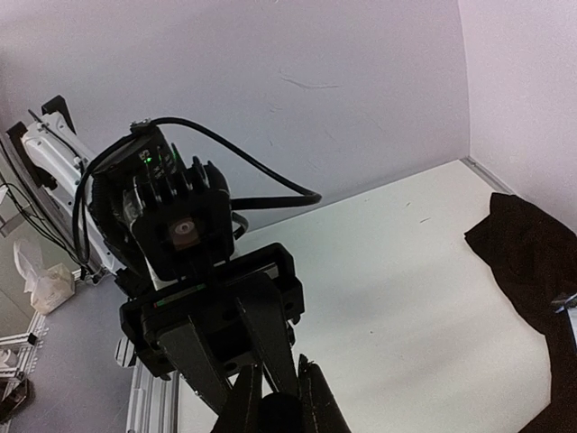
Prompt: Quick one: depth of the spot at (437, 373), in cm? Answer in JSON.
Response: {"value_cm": 34.9}

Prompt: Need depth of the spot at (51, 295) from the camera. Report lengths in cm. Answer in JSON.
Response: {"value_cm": 70.4}

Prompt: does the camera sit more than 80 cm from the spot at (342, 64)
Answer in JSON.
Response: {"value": false}

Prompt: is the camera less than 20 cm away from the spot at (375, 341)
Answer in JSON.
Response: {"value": false}

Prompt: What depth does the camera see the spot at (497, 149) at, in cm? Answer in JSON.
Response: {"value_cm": 58.2}

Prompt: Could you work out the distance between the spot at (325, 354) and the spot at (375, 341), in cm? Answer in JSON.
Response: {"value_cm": 7.8}

